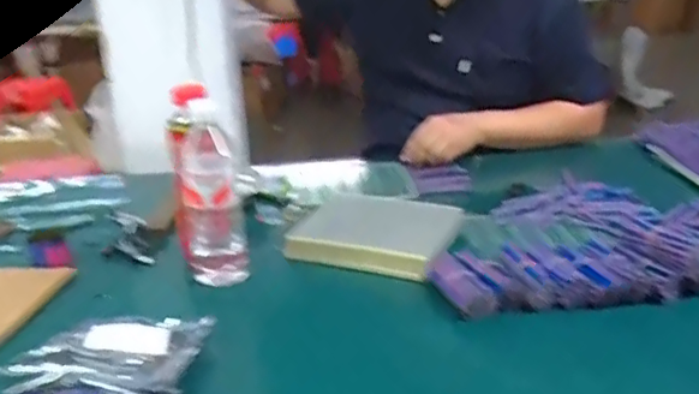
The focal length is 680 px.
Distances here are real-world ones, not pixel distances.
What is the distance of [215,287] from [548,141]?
63.0 centimetres

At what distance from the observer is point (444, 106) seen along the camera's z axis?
4.352 ft

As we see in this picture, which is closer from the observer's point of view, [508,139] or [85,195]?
[85,195]

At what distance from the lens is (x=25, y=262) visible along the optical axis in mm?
867

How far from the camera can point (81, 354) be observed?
0.640 metres

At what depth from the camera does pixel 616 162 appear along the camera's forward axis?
1.139 metres

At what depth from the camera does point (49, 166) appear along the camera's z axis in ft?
6.799

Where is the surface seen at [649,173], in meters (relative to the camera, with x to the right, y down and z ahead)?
(0.498, -0.039, 1.137)

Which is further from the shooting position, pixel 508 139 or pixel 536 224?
pixel 508 139

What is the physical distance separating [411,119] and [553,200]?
446 mm

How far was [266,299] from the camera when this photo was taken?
87.9 cm

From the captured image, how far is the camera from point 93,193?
1.050 meters

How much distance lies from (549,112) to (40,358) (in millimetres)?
840

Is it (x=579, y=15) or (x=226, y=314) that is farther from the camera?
(x=579, y=15)

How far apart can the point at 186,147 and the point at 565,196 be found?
55.8 centimetres

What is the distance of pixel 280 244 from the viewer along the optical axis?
90.9cm

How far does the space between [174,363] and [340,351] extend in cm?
24.0

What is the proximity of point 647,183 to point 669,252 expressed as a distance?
1.100ft

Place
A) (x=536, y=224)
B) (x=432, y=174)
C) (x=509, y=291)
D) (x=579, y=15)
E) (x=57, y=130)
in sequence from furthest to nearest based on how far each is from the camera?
1. (x=57, y=130)
2. (x=579, y=15)
3. (x=432, y=174)
4. (x=536, y=224)
5. (x=509, y=291)

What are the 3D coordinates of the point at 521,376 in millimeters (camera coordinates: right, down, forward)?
(175, 182, 694)

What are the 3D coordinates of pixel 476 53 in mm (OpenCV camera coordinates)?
(225, -254, 1213)

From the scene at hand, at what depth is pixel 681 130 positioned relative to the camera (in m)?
1.189

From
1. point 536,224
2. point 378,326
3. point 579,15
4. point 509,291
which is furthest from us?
point 579,15
